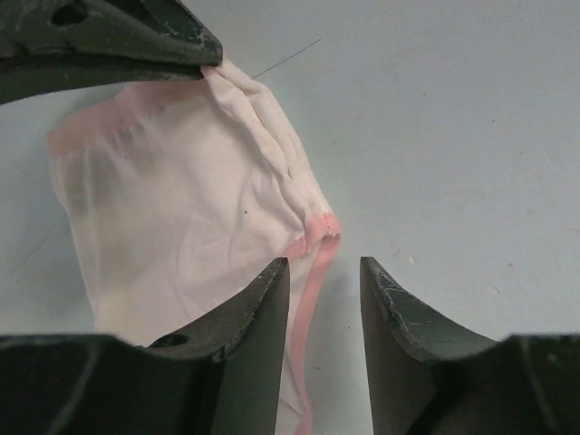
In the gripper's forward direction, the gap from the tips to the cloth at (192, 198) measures 45 mm.
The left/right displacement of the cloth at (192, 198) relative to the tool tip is 62 mm to the left.
